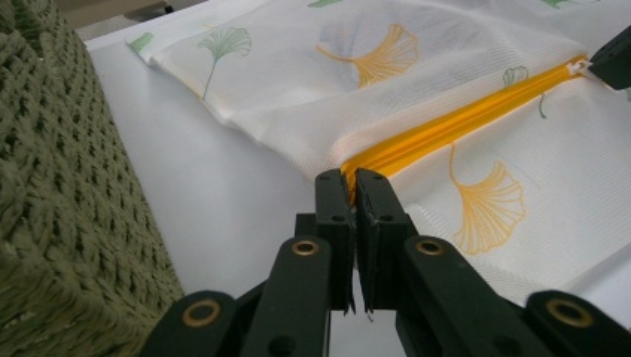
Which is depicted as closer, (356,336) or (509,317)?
(509,317)

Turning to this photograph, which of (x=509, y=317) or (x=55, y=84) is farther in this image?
(x=55, y=84)

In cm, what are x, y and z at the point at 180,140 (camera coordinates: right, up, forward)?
(-10.2, 2.9, 24.2)

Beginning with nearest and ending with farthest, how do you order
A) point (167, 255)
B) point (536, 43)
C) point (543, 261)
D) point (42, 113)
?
point (42, 113) → point (543, 261) → point (167, 255) → point (536, 43)

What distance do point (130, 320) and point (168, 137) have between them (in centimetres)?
18.0

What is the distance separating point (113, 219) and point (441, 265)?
0.130 m

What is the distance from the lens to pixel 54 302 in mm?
70

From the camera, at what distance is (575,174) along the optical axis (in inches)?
6.92

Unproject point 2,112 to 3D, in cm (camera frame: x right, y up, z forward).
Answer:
(-9.1, 1.9, 9.3)

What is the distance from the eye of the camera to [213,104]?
0.825 ft

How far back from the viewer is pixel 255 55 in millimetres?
286

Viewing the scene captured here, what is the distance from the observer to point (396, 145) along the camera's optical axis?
15.0 cm

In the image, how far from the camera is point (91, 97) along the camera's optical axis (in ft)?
0.757

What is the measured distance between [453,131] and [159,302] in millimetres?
159

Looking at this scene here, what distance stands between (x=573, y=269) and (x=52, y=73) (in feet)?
0.908

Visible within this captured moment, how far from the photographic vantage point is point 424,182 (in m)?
0.162

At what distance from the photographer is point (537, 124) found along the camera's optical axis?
0.187 meters
